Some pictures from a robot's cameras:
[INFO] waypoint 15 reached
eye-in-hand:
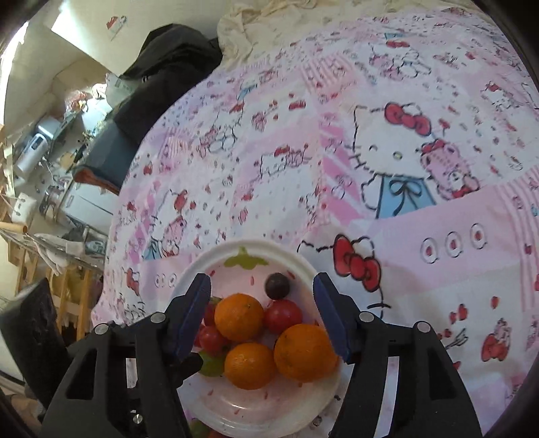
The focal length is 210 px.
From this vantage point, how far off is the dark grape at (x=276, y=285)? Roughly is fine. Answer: I'd estimate 7 inches.
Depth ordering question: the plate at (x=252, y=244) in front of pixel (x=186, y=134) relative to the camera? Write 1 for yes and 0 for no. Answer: 1
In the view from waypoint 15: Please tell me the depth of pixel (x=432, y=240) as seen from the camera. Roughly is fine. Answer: Approximately 4 inches.
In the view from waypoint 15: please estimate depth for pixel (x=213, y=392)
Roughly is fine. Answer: Somewhere near 6 inches.
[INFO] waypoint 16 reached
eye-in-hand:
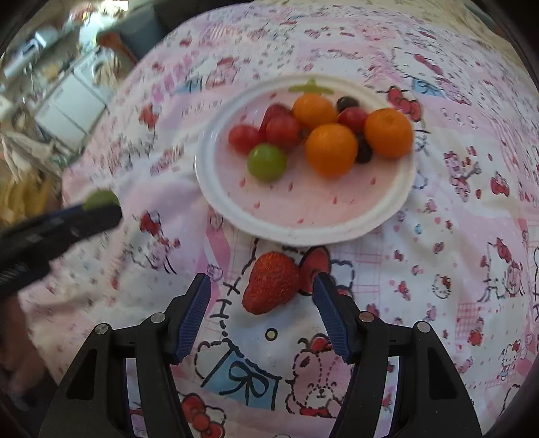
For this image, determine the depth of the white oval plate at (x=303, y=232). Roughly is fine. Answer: Roughly 5 inches from the viewpoint.
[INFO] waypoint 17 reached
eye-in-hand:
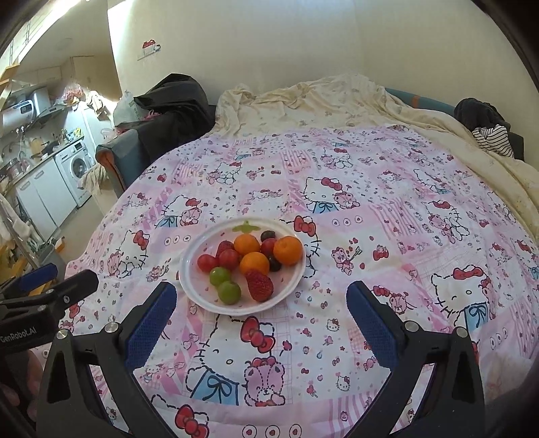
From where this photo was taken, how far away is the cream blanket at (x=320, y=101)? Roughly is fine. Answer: Its depth is about 45 inches.
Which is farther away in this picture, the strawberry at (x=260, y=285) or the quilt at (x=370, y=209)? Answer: I think the quilt.
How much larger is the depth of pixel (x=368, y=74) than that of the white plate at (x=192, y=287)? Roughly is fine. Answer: Around 36 inches, I think.
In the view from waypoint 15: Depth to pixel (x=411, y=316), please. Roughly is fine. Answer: The depth is 4 inches.
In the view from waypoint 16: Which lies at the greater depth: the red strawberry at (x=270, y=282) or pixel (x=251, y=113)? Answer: pixel (x=251, y=113)
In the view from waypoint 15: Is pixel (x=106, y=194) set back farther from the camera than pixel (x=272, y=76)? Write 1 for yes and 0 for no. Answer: 1
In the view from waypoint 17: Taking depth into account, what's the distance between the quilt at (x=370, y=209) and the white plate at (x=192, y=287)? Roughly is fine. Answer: Straight line: 13 inches.
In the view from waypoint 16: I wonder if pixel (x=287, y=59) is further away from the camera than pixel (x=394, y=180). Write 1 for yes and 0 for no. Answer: 1
